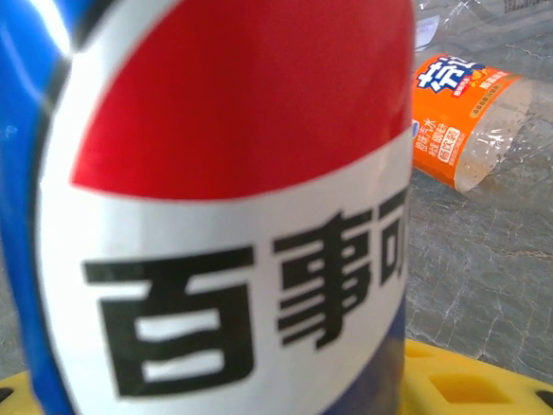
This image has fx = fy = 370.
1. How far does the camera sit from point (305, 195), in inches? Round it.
2
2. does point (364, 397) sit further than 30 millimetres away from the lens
Yes.
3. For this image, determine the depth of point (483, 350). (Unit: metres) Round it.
0.19
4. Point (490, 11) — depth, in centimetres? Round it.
27
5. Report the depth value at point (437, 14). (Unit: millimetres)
287
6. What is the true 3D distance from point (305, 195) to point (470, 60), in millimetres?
320
